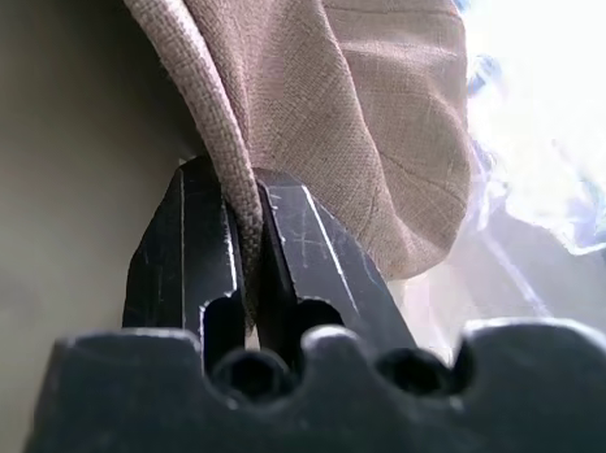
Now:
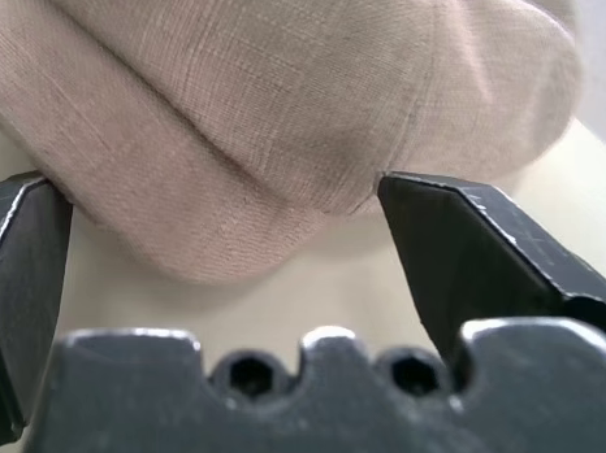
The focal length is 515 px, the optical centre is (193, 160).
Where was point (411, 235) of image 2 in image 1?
on the gripper
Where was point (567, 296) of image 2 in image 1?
on the gripper
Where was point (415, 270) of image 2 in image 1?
on the gripper
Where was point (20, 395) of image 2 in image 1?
on the gripper
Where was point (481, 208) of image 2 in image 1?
on the gripper
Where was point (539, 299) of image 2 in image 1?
on the gripper
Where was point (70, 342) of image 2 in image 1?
on the gripper
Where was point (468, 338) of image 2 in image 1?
on the gripper
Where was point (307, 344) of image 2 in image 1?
on the gripper
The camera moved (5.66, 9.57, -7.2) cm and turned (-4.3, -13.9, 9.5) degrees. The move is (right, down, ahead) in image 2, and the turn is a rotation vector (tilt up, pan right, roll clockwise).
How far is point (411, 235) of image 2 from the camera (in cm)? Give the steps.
Same point in image 1: it moves with the camera, so can't triangulate
Depth by eye ≈ 8.9 cm
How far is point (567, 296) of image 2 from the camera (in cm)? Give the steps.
Same point in image 1: it moves with the camera, so can't triangulate
Depth by eye ≈ 5.8 cm
